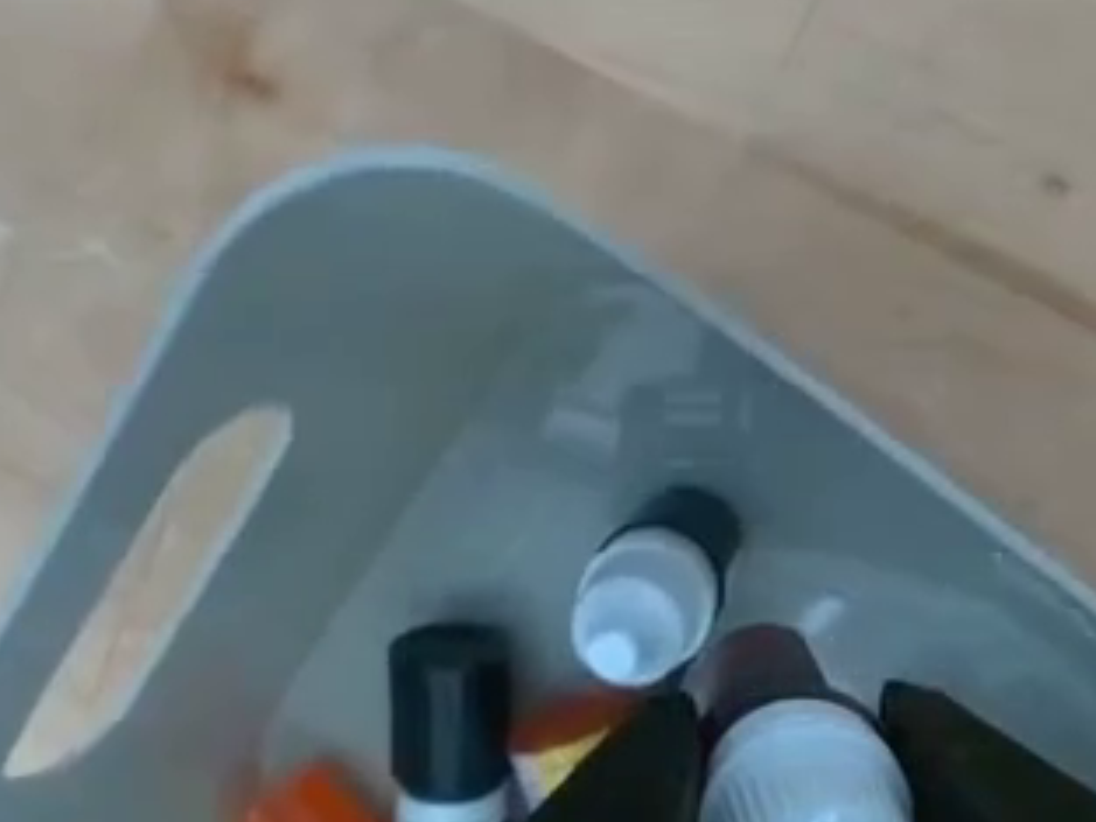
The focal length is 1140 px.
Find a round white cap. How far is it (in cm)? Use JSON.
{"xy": [646, 603], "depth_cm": 13.5}
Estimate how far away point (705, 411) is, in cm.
17.2
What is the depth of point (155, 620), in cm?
20.4
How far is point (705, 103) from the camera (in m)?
0.165
